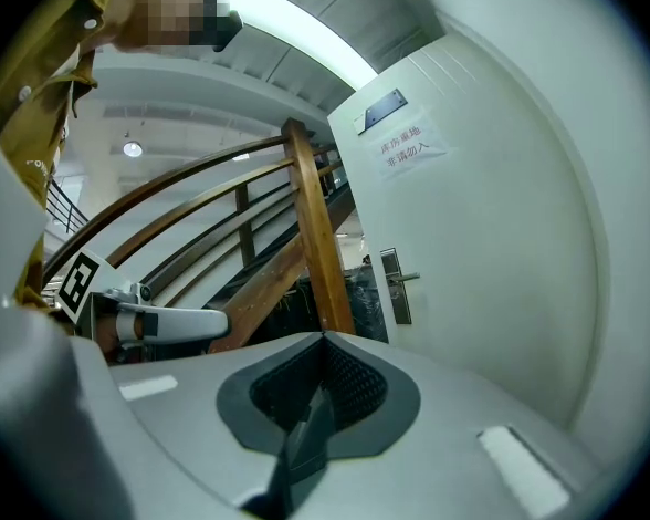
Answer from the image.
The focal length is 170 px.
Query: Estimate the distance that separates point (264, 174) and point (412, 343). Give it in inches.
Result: about 46.2 inches
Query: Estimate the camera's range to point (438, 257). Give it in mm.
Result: about 560 millimeters
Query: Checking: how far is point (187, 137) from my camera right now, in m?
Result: about 1.405 meters
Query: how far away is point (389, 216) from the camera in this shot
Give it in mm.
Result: about 678 millimeters
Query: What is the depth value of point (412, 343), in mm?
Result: about 649 millimeters
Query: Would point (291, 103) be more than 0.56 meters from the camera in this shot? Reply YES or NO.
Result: YES
